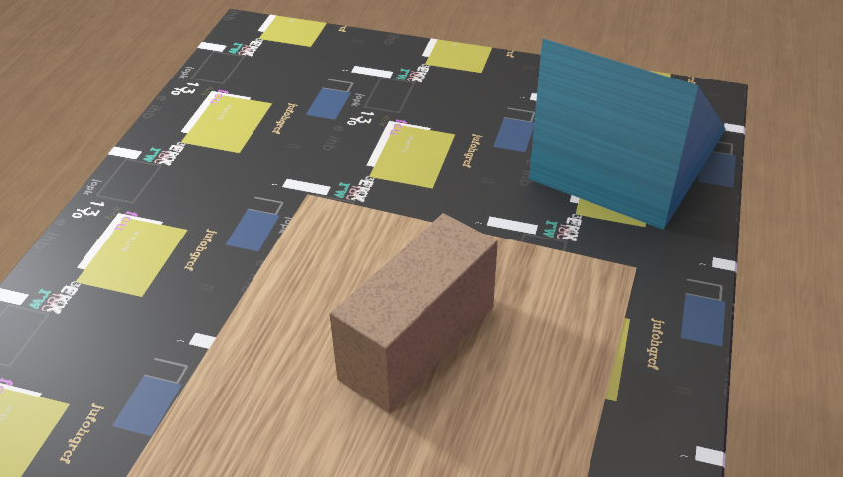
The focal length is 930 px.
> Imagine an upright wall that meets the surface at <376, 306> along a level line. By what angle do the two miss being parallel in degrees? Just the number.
90
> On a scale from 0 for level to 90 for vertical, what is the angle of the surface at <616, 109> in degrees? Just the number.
90
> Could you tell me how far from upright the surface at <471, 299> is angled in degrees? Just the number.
0
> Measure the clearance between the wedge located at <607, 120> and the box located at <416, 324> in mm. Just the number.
145
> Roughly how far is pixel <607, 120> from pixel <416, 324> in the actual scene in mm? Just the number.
246
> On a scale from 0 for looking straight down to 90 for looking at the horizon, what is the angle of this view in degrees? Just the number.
46
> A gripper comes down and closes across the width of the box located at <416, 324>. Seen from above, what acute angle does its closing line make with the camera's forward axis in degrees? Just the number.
52
